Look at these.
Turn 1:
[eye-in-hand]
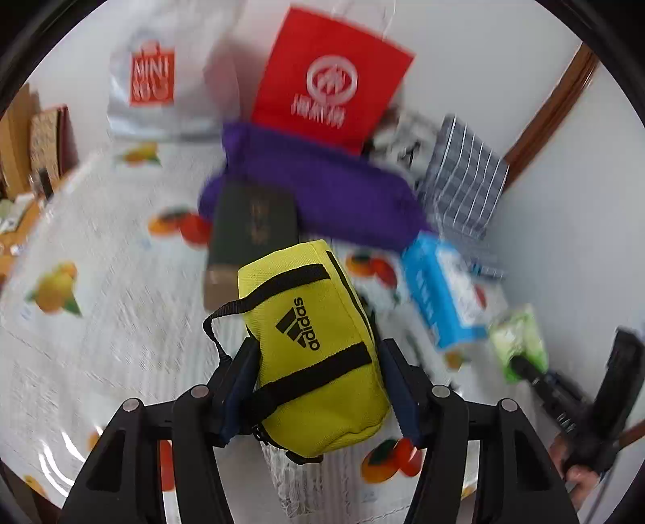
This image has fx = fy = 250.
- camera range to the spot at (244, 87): 34.4 centimetres
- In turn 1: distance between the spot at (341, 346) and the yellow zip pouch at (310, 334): 1.4 centimetres
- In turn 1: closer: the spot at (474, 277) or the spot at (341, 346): The spot at (341, 346)
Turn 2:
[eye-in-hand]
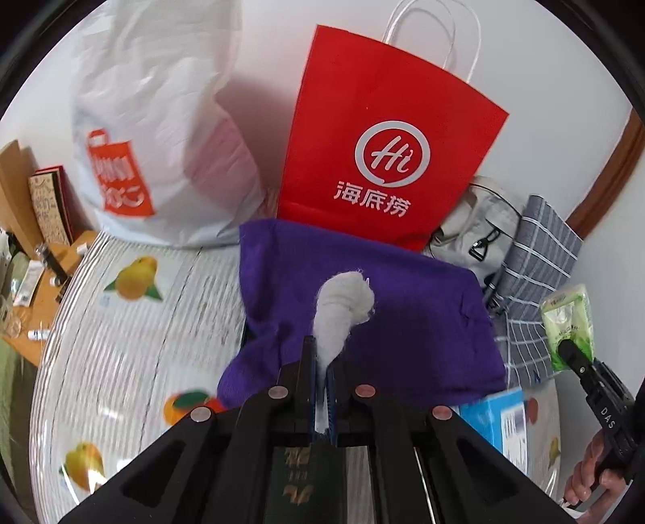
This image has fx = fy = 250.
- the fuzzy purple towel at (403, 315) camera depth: 31.2 centimetres
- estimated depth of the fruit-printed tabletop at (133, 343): 20.5 centimetres
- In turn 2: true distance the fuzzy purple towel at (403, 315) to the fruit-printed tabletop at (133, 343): 32.9 centimetres
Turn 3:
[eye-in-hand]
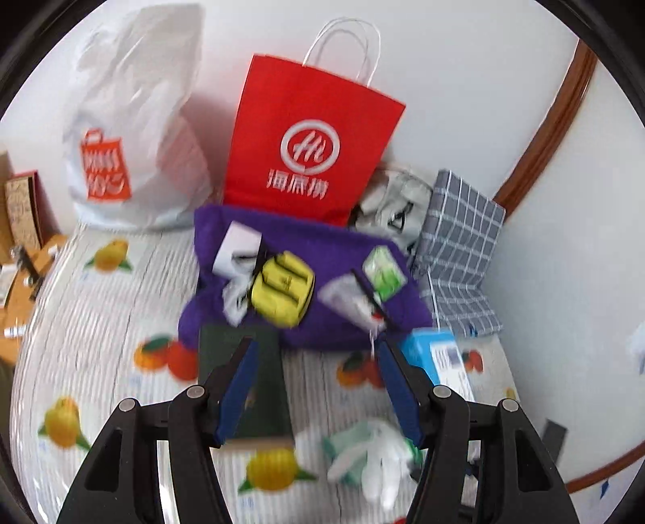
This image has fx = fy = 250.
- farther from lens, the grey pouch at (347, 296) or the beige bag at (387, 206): The beige bag
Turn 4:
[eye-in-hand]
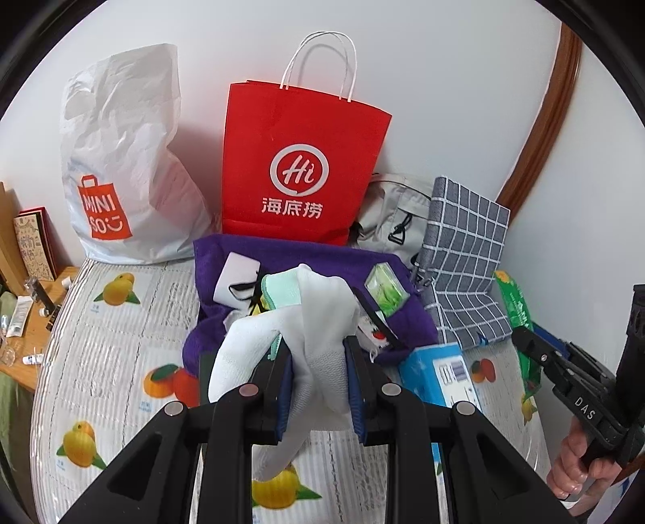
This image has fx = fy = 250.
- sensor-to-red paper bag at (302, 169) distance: 33.3 centimetres
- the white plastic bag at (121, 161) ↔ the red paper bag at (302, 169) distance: 24.8 centimetres
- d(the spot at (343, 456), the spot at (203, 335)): 21.6 centimetres
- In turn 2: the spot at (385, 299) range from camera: 31.8 centimetres
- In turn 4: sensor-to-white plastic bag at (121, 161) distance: 18.9 centimetres
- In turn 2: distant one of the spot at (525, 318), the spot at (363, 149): The spot at (525, 318)
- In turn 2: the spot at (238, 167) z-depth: 23.7 centimetres
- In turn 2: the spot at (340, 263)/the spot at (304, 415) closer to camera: The spot at (304, 415)
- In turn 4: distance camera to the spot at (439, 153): 45.9 centimetres
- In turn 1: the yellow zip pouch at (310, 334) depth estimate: 10.2 centimetres
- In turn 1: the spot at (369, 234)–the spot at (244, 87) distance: 36.5 centimetres
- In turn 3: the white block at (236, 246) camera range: 30.1 centimetres
